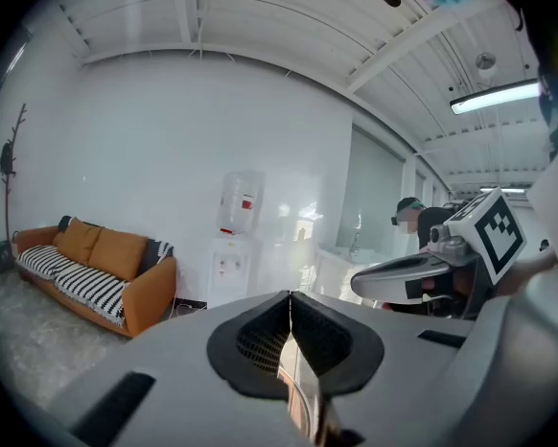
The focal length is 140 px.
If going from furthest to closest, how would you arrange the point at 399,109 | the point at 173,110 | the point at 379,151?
the point at 379,151
the point at 399,109
the point at 173,110

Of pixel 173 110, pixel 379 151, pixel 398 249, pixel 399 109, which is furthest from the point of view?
pixel 398 249

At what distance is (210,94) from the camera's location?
109.1 cm

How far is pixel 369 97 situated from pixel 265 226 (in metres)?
2.096

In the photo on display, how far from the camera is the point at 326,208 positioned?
1.543 m

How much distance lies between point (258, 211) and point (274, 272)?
0.647m

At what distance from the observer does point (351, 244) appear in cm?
179.7

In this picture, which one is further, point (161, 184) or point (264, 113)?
point (264, 113)

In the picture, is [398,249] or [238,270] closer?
[238,270]

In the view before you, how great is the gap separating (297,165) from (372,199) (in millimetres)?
1299

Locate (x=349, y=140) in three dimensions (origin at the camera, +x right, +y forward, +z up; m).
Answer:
(0.891, 1.562, 1.065)

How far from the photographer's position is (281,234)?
142.9 cm

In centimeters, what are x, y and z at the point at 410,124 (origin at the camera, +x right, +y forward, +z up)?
(198.5, 141.2, 151.5)

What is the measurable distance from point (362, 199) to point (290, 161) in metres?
1.170

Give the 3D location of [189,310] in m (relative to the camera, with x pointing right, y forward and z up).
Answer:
(-0.901, 1.208, -0.865)

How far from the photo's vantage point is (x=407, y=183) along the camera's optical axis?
6.866 feet

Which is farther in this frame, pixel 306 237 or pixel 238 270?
pixel 306 237

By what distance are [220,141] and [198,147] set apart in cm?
20.9

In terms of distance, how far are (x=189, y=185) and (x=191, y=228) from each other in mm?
384

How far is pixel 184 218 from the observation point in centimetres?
117.6

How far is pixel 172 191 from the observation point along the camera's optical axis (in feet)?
3.680

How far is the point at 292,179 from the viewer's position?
4.621 ft

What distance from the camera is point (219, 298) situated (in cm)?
101.8
